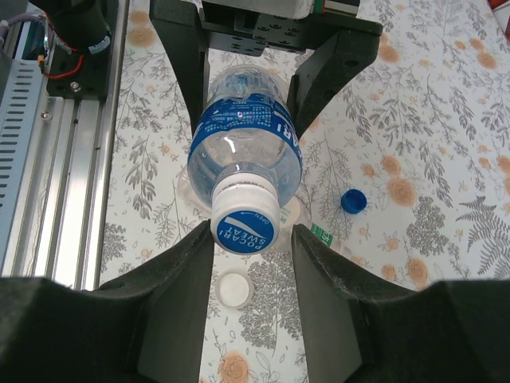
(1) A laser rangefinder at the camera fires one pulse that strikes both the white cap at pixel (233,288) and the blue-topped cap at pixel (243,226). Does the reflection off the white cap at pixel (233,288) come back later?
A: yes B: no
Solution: A
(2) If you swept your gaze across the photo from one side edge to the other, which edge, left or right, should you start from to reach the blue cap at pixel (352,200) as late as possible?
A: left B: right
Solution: A
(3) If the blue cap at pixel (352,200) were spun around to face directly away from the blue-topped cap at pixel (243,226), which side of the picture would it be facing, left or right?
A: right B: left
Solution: A
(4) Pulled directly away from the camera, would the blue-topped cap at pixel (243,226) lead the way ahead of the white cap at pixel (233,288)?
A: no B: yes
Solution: A
